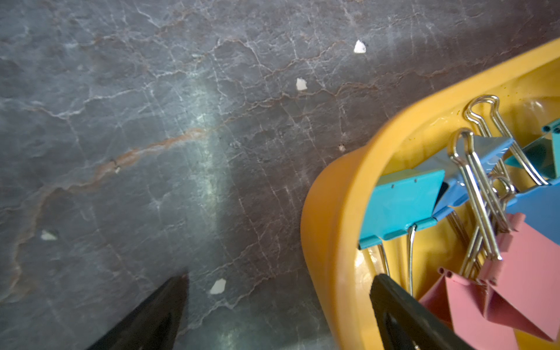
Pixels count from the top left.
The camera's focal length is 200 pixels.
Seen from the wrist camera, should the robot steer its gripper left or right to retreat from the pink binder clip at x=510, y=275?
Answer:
Left.
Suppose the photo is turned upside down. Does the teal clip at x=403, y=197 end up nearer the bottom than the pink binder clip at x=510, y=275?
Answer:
Yes.
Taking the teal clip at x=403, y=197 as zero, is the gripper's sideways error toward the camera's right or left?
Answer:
Left.
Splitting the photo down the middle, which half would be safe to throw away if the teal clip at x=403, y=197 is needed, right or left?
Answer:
Left.
